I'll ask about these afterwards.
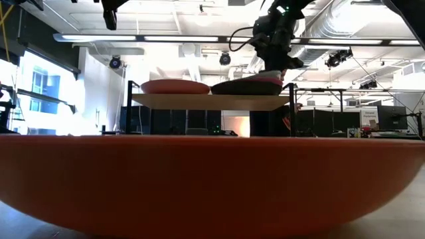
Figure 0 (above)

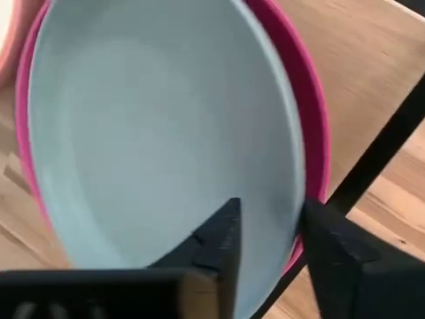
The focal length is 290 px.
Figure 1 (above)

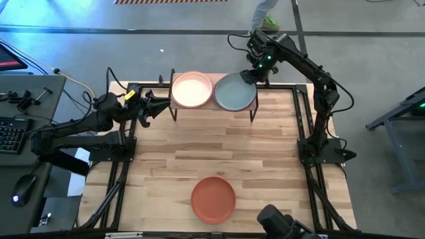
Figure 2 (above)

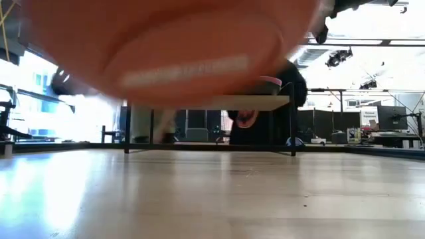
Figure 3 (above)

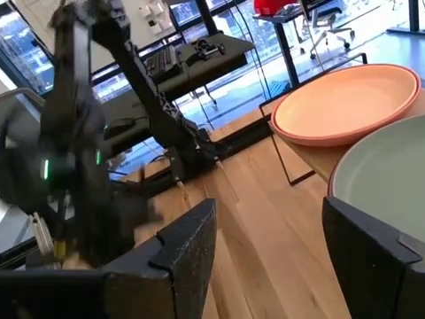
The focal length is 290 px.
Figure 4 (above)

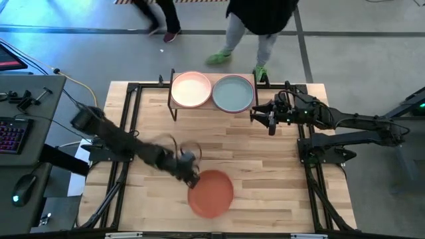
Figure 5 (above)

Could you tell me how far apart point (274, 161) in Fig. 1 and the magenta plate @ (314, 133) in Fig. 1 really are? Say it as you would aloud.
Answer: twenty-nine millimetres
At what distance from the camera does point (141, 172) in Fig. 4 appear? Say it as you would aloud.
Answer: eight hundred forty-seven millimetres
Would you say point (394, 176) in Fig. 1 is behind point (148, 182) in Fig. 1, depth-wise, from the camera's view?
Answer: yes
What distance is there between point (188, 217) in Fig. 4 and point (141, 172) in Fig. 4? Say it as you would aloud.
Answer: seven hundred eighty-six millimetres
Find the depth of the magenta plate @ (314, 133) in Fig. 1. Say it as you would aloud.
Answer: one hundred twenty-three millimetres
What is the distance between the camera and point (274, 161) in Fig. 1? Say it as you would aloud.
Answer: one hundred eight millimetres
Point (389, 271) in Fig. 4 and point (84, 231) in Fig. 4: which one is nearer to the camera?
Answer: point (389, 271) in Fig. 4
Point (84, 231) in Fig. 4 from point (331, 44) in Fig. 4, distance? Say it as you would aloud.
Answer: three thousand six hundred thirty-four millimetres
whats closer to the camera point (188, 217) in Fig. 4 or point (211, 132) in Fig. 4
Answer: point (188, 217) in Fig. 4
